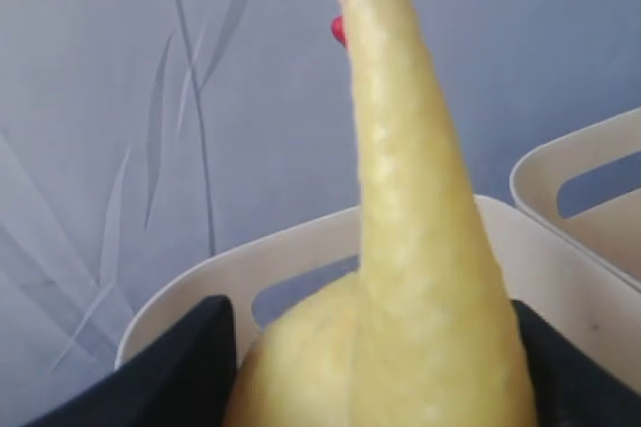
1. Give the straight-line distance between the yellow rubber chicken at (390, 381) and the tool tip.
4 centimeters.
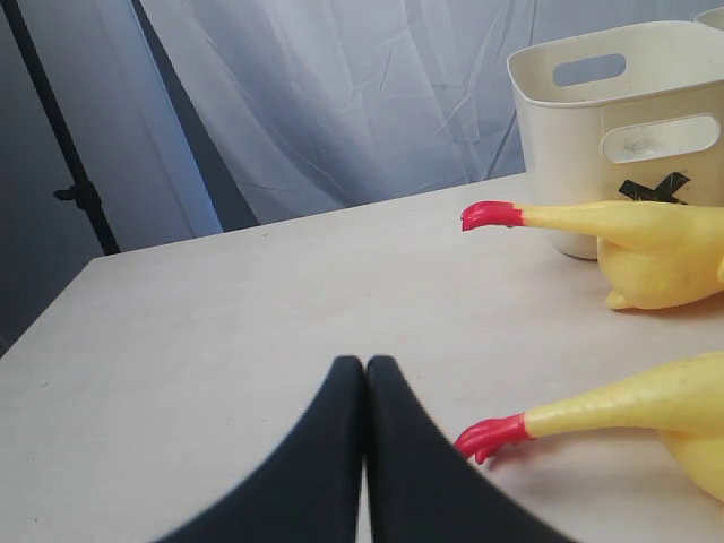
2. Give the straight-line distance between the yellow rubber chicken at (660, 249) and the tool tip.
33 centimeters.
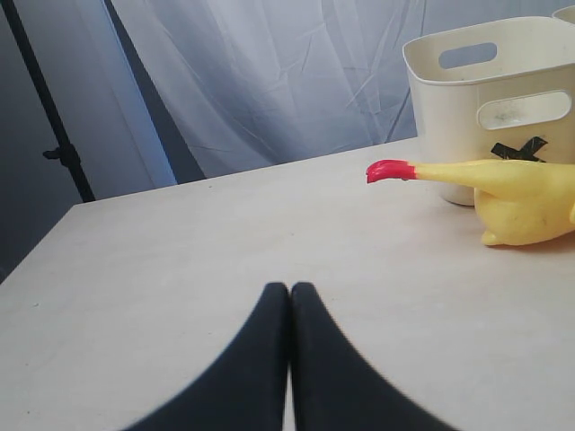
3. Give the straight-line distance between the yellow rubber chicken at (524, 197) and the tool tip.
33 centimeters.
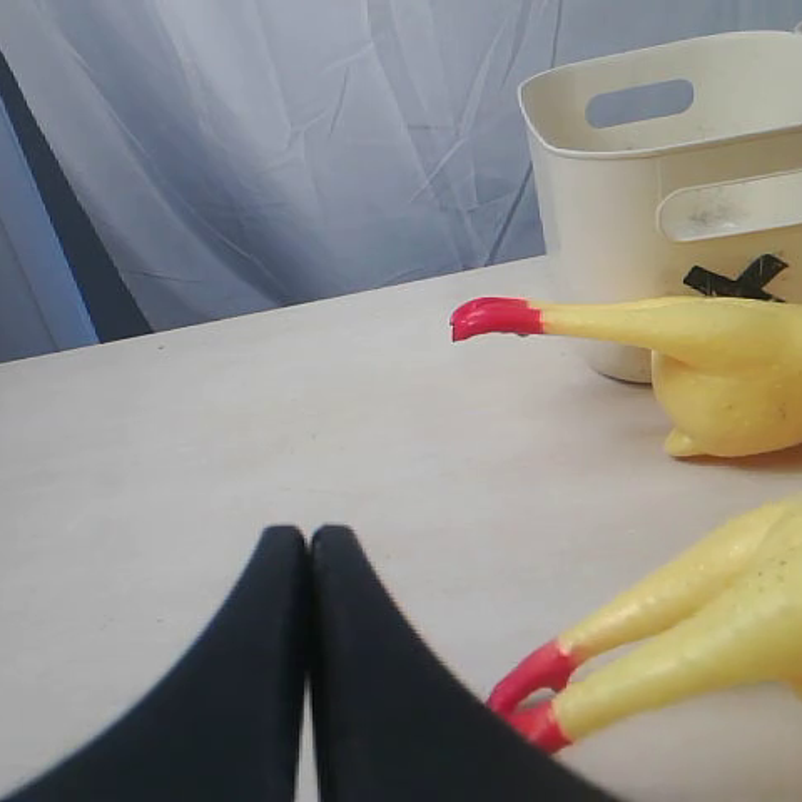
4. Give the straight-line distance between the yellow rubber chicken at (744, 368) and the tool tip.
33 centimeters.
